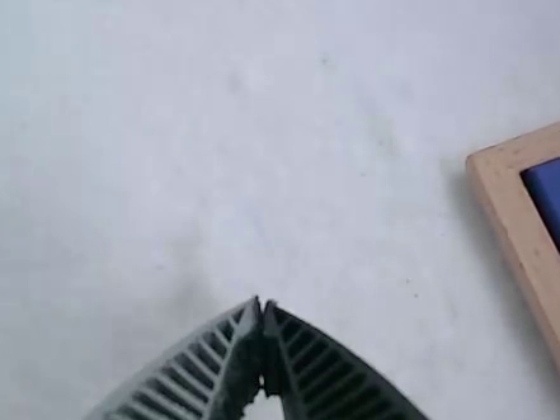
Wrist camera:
When point (x=513, y=381) and point (x=314, y=5) are compared by distance to the camera, the closer is point (x=513, y=381).
Out of point (x=457, y=163) and point (x=109, y=5), the one further from the camera is point (x=109, y=5).
The estimated depth of point (x=220, y=264) from the camera is six inches.
As the crow flies, point (x=109, y=5) to point (x=220, y=264) is three inches.
In this image, the depth of point (x=117, y=215) is roughly six inches.
Point (x=94, y=160) is at a depth of seven inches.
